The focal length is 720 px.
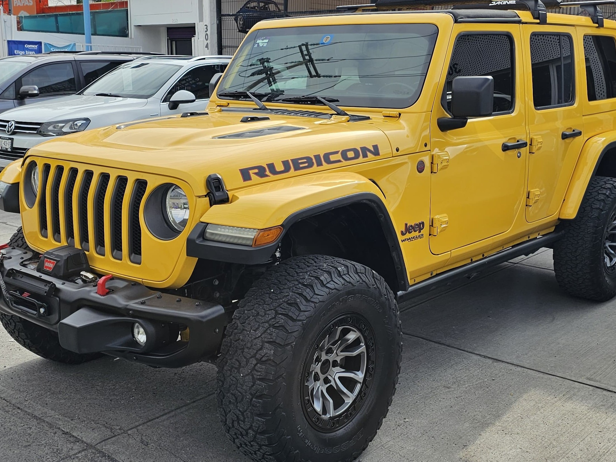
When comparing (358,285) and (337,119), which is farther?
(337,119)

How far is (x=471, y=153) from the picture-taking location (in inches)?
161

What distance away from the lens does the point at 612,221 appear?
5371mm

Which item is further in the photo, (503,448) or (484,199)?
(484,199)

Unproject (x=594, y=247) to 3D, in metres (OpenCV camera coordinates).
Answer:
(2.02, 0.12, 5.12)

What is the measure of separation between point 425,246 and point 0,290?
216 cm

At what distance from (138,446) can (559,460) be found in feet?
6.36

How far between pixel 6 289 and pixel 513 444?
8.16 feet

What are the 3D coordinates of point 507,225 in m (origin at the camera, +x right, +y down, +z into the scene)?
(1.25, -0.03, 4.51)

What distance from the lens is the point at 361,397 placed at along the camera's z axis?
3252 millimetres

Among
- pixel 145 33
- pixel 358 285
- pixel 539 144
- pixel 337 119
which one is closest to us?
pixel 358 285

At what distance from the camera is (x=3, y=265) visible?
134 inches

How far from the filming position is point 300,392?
116 inches

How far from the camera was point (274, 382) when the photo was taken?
2789mm

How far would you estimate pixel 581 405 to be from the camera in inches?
150

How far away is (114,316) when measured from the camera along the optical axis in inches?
114

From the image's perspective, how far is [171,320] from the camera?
2805mm

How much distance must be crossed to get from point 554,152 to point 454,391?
1.85m

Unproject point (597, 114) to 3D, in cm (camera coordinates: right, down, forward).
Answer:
(213, -85, 533)

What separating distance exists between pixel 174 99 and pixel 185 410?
2983mm

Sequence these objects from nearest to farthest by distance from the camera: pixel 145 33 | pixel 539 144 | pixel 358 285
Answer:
pixel 358 285 → pixel 539 144 → pixel 145 33

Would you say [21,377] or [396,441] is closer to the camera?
[396,441]

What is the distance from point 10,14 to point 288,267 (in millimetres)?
24647
